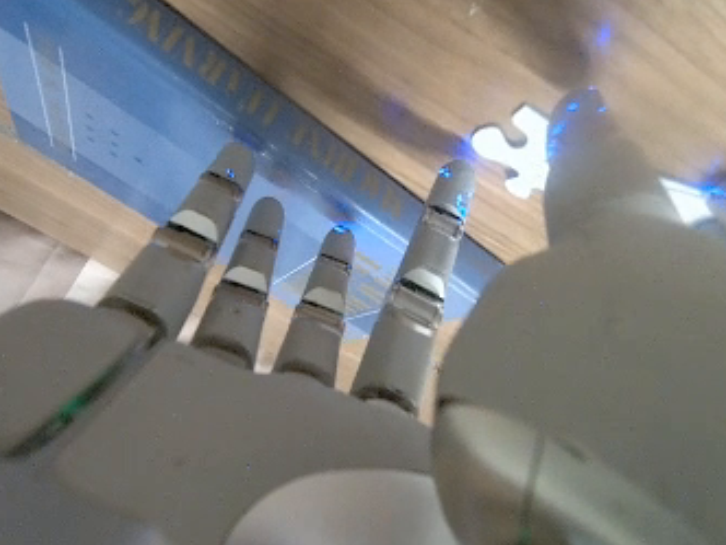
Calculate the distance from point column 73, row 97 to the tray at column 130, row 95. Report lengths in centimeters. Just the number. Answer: 4.2
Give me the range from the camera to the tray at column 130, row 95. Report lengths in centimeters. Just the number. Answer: 19.4
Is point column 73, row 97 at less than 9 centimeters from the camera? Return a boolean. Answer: False
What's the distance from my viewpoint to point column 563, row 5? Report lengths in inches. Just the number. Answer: 4.8
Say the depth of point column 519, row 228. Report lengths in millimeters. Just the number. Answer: 204
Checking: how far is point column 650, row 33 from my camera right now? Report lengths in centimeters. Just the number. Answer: 11.9
